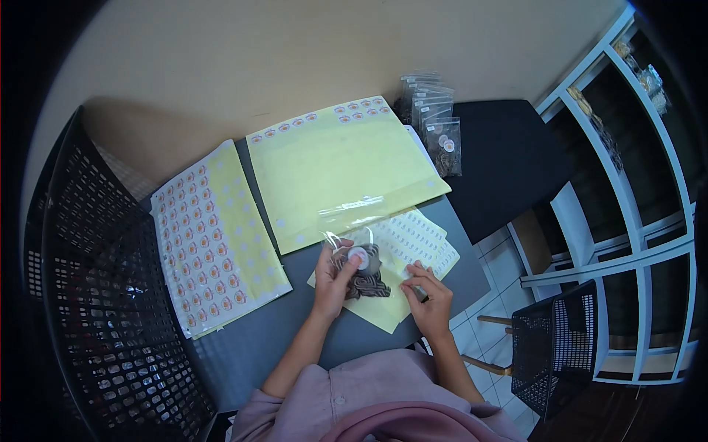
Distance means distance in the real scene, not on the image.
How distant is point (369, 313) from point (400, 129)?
0.372 m

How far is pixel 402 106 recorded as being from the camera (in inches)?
19.39

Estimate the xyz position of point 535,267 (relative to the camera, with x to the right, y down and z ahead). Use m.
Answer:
(1.191, 0.244, 1.268)

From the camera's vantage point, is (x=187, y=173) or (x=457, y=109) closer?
(x=187, y=173)

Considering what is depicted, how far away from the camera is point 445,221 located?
1.360 ft

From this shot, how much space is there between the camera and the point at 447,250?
1.312ft

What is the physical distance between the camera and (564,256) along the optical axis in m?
1.245

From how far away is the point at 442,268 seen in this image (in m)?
0.390

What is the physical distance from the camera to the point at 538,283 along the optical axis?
4.086 feet

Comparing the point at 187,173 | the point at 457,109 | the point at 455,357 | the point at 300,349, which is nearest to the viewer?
the point at 300,349

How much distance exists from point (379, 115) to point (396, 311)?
1.328ft

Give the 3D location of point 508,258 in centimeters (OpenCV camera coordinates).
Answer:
(103.1, 19.0, 141.4)

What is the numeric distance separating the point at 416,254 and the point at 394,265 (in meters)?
0.047

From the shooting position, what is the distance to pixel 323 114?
0.440 meters

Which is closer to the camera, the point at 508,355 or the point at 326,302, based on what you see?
the point at 326,302

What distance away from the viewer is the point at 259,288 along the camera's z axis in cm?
33.3

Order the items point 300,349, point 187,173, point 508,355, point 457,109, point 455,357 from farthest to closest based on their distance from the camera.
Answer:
point 508,355, point 457,109, point 187,173, point 455,357, point 300,349

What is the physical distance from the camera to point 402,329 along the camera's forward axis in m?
0.357

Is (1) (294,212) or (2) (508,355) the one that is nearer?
(1) (294,212)

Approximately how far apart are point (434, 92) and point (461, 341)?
1.382m

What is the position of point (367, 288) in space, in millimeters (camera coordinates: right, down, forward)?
(1, 78, 308)

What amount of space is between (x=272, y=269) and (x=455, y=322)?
1253 millimetres

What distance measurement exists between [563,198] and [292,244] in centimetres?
137.3
